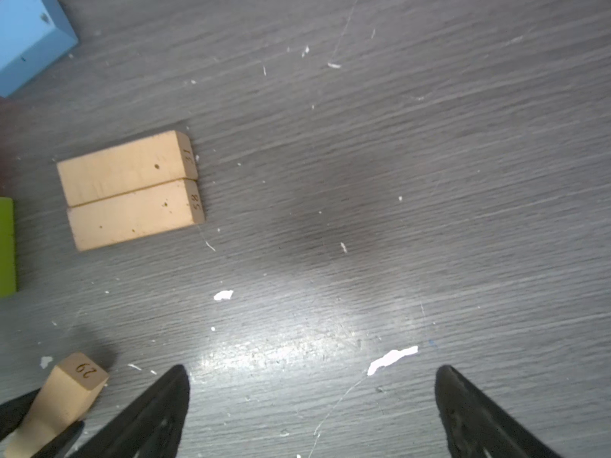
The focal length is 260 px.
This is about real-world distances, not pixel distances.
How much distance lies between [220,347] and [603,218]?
0.758ft

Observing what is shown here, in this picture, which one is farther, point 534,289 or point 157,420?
point 534,289

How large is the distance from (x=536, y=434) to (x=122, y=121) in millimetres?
306

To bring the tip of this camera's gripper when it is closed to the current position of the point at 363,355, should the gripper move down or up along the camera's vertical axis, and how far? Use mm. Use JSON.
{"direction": "down", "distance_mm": 22}

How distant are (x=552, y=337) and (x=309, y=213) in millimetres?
154

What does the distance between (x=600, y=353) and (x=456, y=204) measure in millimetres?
112

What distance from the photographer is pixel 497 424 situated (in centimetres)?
6.2

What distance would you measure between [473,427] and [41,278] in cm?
25.6

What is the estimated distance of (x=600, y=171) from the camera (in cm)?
12.7

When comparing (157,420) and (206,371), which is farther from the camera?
(206,371)

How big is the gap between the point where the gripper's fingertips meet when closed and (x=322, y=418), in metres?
0.095

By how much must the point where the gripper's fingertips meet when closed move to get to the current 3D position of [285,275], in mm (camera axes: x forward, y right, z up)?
(64, -15, 24)

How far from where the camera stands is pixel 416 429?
0.156 metres

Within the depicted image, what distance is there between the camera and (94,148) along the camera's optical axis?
168 mm

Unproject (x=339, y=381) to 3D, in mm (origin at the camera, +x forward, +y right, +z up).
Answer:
(161, 22, -90)

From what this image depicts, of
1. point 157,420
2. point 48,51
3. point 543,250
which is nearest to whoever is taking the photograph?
point 157,420

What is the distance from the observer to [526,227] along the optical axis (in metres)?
0.135

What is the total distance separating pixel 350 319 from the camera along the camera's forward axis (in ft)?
0.510

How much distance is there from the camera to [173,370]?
0.097 meters

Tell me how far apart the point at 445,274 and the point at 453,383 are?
0.249ft

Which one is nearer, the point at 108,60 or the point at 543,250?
the point at 543,250

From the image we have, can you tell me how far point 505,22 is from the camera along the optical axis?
0.416 ft

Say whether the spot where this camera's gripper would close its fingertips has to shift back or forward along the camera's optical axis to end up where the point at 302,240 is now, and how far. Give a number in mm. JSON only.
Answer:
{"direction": "forward", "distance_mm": 60}

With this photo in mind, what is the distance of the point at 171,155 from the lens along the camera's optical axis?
0.146 metres

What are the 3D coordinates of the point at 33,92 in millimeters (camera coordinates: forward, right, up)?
(170, -172, 81)

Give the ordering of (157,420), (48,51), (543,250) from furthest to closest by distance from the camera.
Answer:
(48,51), (543,250), (157,420)

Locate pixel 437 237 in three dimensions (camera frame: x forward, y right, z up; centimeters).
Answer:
(14.3, 7.5, -0.5)
